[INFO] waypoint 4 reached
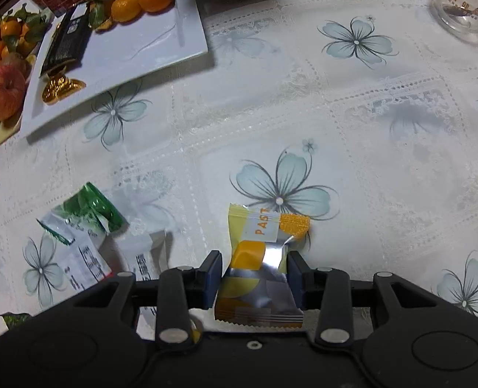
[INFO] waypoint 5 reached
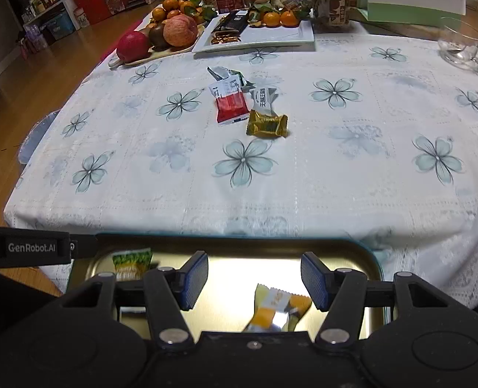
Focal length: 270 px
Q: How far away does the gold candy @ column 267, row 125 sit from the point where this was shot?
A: ~337 mm.
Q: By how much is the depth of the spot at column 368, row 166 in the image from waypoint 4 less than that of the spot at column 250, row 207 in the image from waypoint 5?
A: 100 mm.
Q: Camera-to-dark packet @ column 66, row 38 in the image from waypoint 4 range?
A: ~262 mm.
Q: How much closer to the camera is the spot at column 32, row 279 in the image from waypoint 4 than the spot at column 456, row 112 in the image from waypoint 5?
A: 87 mm.
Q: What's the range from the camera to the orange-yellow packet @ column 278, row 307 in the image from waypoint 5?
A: ~214 mm.
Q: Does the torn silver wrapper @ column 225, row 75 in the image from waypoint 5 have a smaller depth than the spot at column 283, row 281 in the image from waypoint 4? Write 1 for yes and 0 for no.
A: 0
